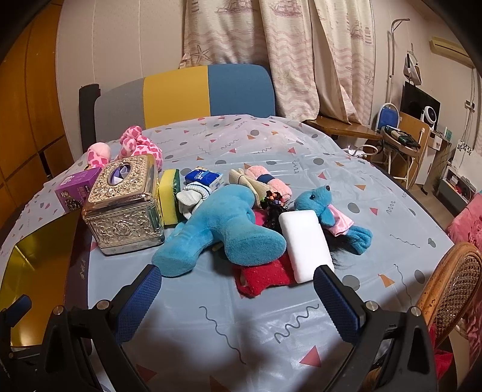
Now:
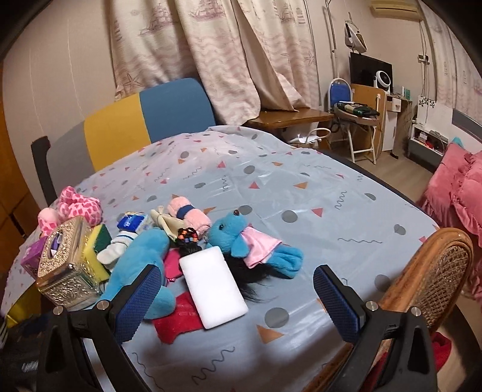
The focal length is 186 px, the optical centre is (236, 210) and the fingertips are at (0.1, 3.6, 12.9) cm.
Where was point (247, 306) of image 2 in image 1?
[333, 267]
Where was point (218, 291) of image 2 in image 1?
[315, 247]
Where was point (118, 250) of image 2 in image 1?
[194, 197]
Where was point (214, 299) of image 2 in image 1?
[310, 255]
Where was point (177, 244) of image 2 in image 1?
[267, 204]
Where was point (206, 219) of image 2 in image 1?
[289, 189]
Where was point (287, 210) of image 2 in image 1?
[352, 203]
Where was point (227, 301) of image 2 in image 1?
[322, 258]
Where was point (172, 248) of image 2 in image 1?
[254, 208]
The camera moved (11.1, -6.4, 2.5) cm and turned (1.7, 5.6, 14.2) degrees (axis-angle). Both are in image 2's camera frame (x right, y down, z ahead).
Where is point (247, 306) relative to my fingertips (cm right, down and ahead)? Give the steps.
Same point in image 1: (333, 267)
Lens distortion: too large to triangulate
Estimated depth ~ 20.2 cm
Right of the camera ~ 1.3 cm
Down from the camera ~ 11.6 cm
From the fingertips = (right, down, depth) - fingertips = (1.3, 11.6, 20.2) - (0.1, 3.6, 12.9) = (1.2, 8.0, 7.3) cm
Between the fingers? no
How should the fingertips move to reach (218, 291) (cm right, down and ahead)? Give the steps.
Same point in image 1: (315, 247)
Lens distortion: too large to triangulate
Estimated depth ~ 20.3 cm
Right of the camera ~ -2.2 cm
Down from the camera ~ 9.5 cm
From the fingertips = (right, down, depth) - fingertips = (-2.2, 9.5, 20.3) - (0.1, 3.6, 12.9) = (-2.3, 5.9, 7.4) cm
Between the fingers? no
